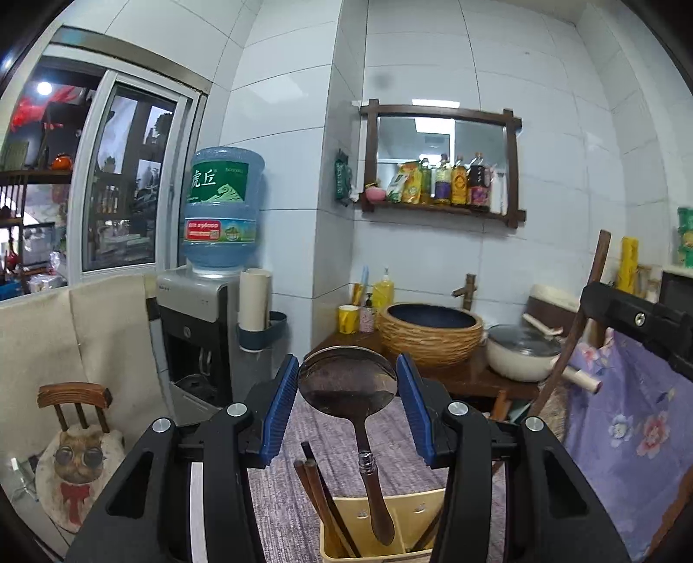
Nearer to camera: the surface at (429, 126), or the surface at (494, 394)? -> Closer: the surface at (494, 394)
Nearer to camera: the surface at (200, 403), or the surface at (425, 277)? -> Closer: the surface at (200, 403)
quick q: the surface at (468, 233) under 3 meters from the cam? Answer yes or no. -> yes
